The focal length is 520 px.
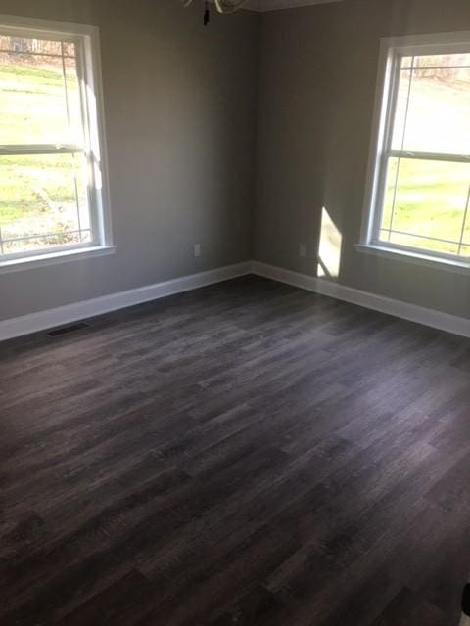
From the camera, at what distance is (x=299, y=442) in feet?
8.75

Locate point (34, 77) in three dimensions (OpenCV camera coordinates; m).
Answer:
(-1.39, -1.63, 3.59)

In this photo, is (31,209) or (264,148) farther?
(264,148)

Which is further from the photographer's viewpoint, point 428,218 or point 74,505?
point 428,218

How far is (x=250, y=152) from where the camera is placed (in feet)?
16.8

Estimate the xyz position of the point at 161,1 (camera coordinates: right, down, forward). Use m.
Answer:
(-0.57, -2.40, 3.99)

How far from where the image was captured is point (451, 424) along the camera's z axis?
112 inches

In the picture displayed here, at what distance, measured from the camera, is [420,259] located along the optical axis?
4.12 m

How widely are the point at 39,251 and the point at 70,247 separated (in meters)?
0.26

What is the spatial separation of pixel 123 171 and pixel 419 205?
2.36 m

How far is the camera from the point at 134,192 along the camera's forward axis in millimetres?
4277

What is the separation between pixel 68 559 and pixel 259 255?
3.92 metres

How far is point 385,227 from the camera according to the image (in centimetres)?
436

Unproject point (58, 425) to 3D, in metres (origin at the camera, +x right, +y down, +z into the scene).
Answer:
(-0.94, 0.60, 2.76)

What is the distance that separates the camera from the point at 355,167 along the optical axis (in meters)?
4.35

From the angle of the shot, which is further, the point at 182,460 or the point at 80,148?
the point at 80,148

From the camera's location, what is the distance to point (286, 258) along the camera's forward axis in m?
5.17

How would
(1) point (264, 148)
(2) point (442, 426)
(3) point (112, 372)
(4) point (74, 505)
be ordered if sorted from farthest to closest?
(1) point (264, 148), (3) point (112, 372), (2) point (442, 426), (4) point (74, 505)

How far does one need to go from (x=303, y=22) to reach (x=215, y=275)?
236cm

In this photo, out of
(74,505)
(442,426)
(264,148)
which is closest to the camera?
(74,505)

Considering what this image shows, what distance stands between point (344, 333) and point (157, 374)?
5.03 feet

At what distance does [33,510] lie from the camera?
218 centimetres

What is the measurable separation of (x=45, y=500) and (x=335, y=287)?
3267mm
